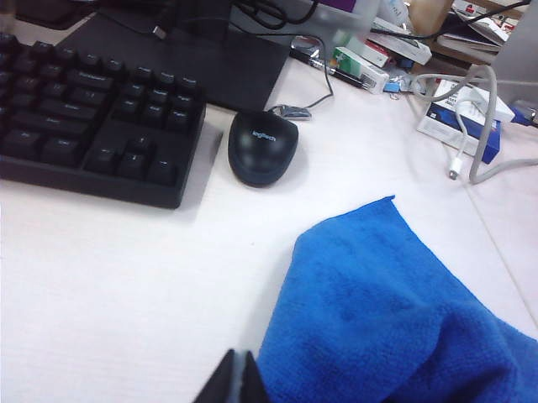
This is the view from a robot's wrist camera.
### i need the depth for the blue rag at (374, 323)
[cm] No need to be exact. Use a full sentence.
The blue rag at (374, 323) is at a depth of 19 centimeters.

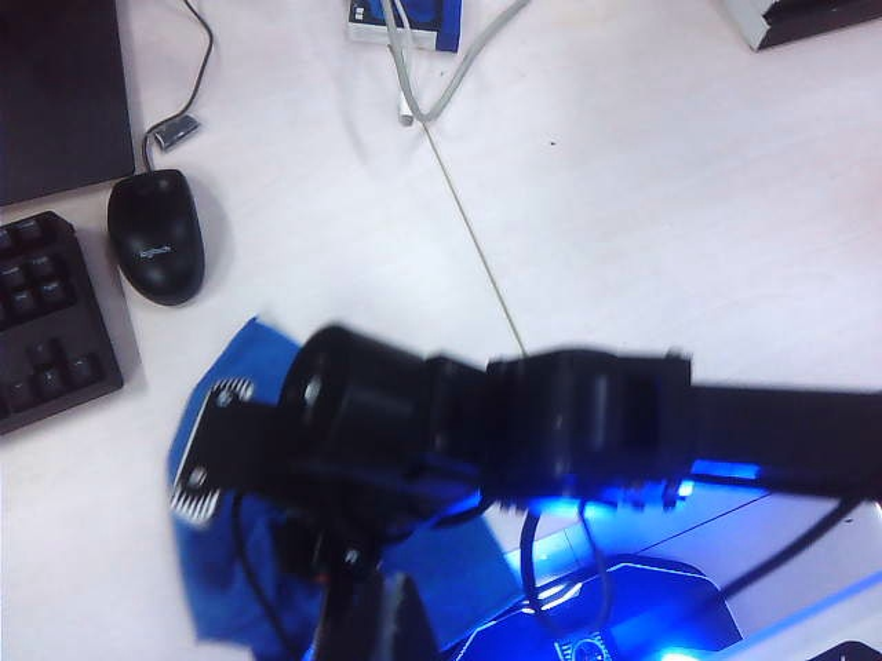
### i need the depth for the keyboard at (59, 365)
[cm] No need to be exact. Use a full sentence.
The keyboard at (59, 365) is at a depth of 42 centimeters.

